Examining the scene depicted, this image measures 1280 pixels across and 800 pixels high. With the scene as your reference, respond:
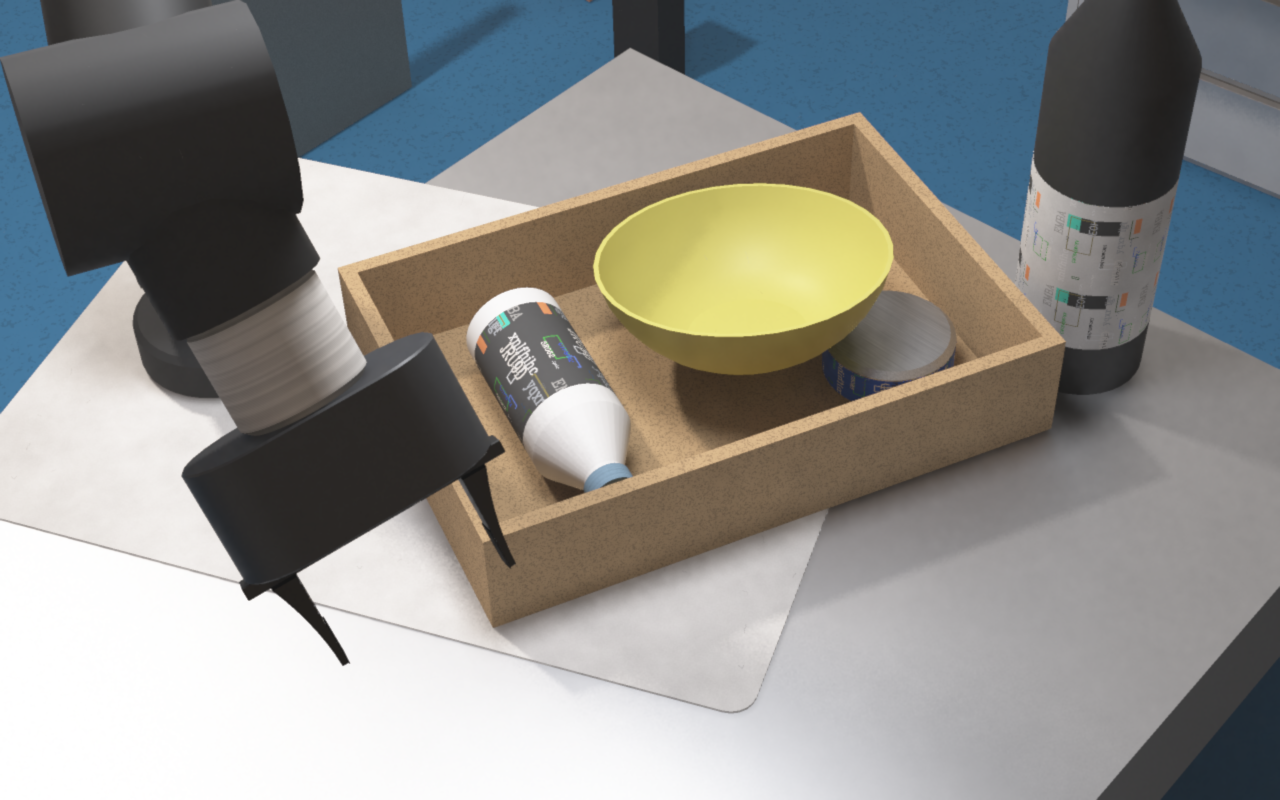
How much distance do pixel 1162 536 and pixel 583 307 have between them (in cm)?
41.1

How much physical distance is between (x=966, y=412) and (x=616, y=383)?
0.231 metres

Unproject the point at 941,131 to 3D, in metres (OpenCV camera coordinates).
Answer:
(0.424, -0.377, 2.832)

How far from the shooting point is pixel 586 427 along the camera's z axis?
47.39 inches

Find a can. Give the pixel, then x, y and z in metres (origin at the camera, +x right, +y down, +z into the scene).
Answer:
(891, 347), at (0.160, -0.033, 1.280)

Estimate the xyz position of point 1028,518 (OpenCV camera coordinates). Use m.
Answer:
(0.236, 0.072, 1.227)

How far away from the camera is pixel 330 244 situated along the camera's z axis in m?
1.425

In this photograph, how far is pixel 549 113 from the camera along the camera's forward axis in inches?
60.38

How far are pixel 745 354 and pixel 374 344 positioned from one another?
0.232 meters

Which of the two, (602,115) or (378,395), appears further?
(602,115)

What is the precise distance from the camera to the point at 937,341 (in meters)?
1.283

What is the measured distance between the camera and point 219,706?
113.9cm

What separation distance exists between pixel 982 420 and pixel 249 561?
59.6 cm

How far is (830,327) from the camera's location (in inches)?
47.62

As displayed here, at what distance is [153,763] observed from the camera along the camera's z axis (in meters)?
1.112

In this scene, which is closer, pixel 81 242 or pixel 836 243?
pixel 81 242

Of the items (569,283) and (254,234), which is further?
(569,283)

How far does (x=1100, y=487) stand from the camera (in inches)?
48.98
